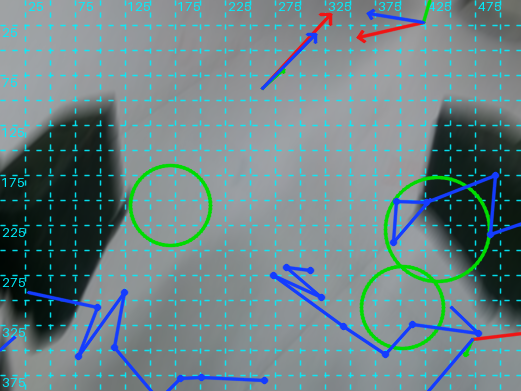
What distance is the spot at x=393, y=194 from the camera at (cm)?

The spot at x=393, y=194 sits about 15.7 cm away.

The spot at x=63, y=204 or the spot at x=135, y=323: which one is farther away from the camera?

I think the spot at x=135, y=323.

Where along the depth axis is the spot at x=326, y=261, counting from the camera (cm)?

14.4 cm.

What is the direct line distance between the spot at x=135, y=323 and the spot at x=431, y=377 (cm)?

Straight line: 8.5 cm.

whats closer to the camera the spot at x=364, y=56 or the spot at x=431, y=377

The closer one is the spot at x=431, y=377.

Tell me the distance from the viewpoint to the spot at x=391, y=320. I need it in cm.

Somewhere near 13.7 cm.

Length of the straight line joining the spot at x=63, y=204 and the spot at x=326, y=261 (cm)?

Somewhere around 8.8 cm.

